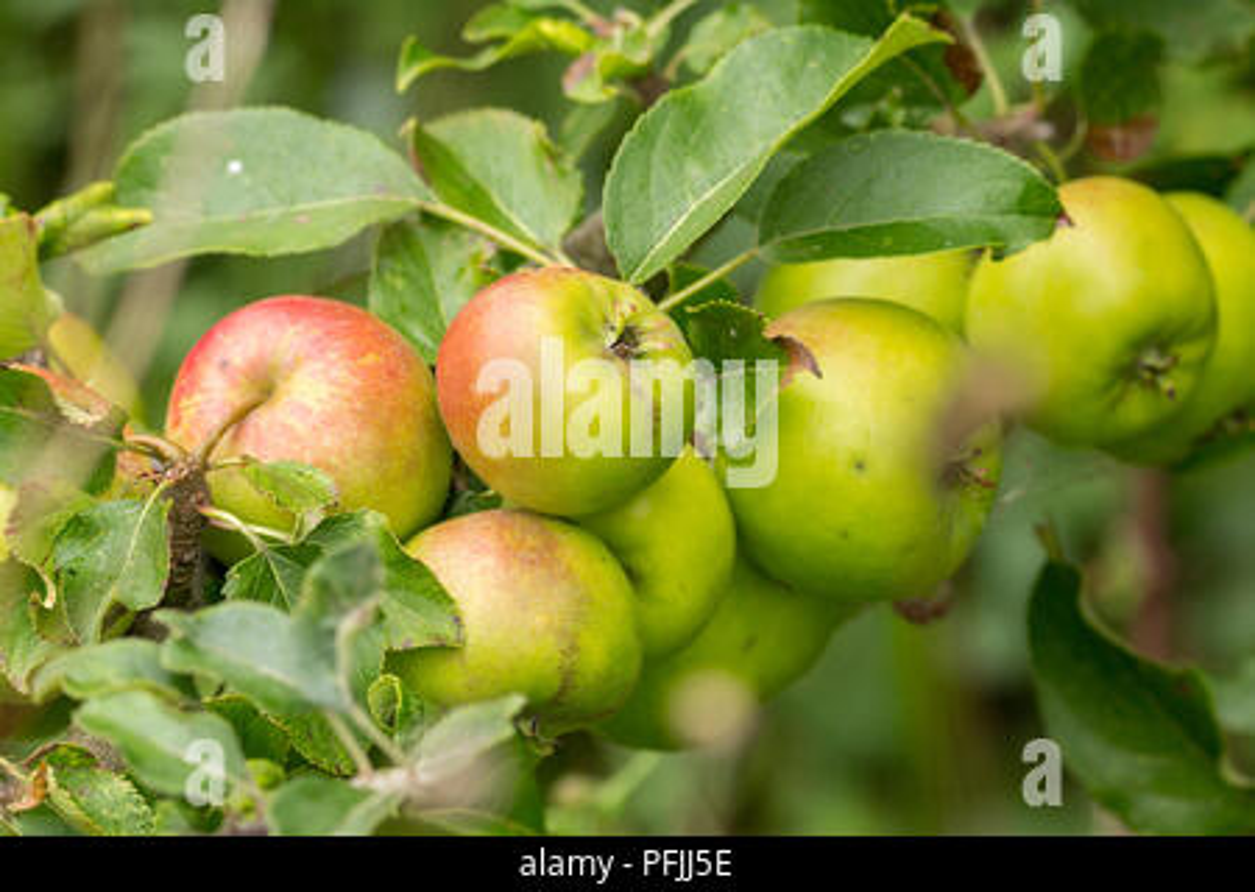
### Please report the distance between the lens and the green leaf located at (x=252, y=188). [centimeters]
It's about 54.5 cm away.

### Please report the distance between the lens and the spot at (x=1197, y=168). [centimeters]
It's about 60.3 cm away.

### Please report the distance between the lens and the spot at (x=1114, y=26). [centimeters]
It's about 62.1 cm away.

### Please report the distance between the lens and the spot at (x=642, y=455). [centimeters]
It's about 47.0 cm away.

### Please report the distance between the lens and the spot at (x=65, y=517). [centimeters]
It's about 46.2 cm away.

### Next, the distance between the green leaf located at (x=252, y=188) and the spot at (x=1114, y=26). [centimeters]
They're about 23.1 cm apart.

